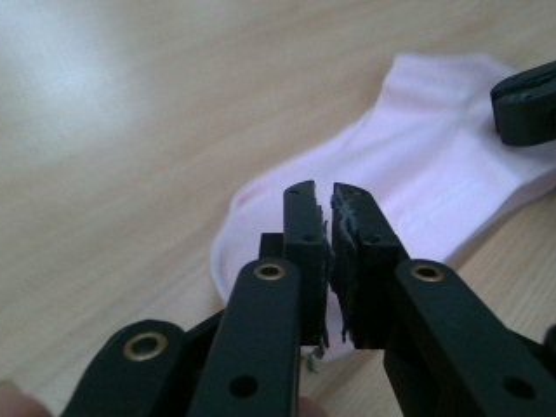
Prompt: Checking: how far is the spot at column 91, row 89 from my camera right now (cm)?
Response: 17.8 cm

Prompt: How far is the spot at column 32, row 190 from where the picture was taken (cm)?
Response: 14.2 cm

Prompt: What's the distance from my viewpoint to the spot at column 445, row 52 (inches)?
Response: 9.8 in

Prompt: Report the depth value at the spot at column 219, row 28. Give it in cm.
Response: 22.4 cm

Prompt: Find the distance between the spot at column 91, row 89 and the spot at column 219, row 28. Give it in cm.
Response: 8.7 cm

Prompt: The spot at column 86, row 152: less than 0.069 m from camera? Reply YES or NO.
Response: NO

